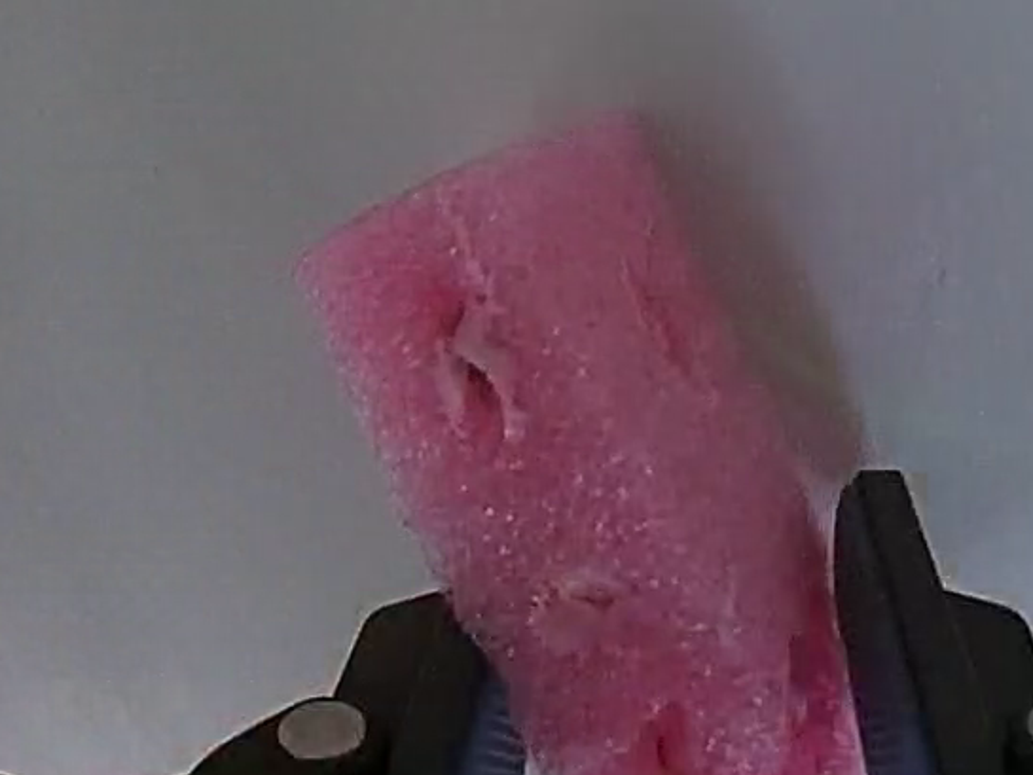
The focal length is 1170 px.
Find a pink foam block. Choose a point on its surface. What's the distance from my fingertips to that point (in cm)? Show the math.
Where the fingertips would meet: at (695, 543), depth: about 12.9 cm
Pink foam block: at (577, 432), depth: about 9.4 cm
Forward = object depth - fingertip depth = 9.4 - 12.9 = -3.5 cm
Right of the fingertips: about -1.0 cm
Down from the fingertips: about -1.9 cm
Distance = sqrt(forward^2 + right^2 + down^2) = sqrt((-3.5)^2 + (-1.0)^2 + (-1.9)^2) = 4.1 cm
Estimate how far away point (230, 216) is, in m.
0.115
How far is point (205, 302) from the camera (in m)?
0.118
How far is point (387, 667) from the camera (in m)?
0.089
